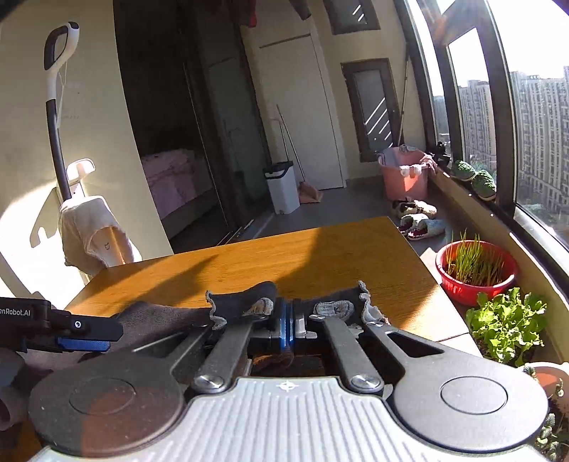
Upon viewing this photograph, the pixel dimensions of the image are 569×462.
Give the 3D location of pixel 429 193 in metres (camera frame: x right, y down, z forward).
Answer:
(1.060, -0.362, 1.771)

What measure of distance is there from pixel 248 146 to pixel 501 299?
2282 millimetres

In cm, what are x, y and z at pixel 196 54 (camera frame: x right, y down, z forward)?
(-61.5, -126.2, 137.5)

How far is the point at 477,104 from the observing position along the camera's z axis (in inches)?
42.51

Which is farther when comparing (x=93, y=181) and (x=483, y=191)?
(x=483, y=191)

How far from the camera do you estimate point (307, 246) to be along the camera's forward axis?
0.384 meters

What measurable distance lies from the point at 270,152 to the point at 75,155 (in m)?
2.012

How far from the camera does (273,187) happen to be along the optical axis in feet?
6.818

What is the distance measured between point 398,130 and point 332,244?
2.264 m

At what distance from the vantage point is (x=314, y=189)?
7.463ft

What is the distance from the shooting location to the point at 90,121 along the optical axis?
66.4 cm

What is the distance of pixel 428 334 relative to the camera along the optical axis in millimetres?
193

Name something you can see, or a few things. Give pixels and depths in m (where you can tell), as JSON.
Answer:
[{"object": "bin", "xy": [282, 187], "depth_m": 2.051}, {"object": "planter bowl", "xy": [477, 273]}, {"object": "bucket", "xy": [402, 180], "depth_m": 1.729}]

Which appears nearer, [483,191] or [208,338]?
[208,338]

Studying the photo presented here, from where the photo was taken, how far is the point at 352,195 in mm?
2226

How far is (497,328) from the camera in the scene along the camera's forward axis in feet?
1.727

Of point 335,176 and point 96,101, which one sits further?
point 335,176

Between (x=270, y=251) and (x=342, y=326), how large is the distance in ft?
1.034
